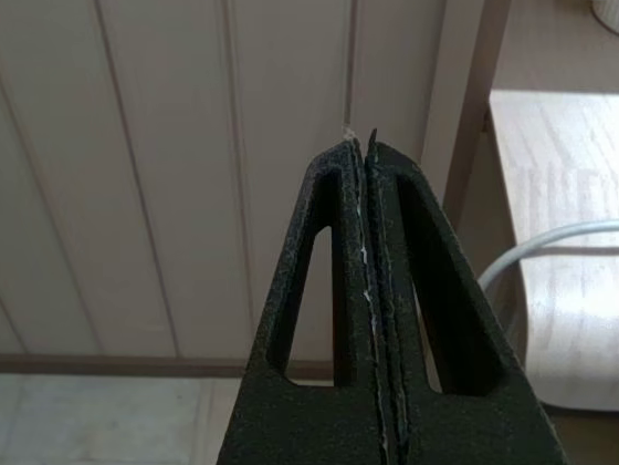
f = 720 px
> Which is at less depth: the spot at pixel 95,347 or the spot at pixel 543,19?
the spot at pixel 543,19
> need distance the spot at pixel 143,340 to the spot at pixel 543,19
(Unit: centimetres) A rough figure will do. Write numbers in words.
seventy-three centimetres
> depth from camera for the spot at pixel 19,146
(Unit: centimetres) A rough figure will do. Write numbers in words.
seventy-six centimetres
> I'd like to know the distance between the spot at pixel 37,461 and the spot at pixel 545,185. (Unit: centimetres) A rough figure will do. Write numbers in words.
eighty-six centimetres
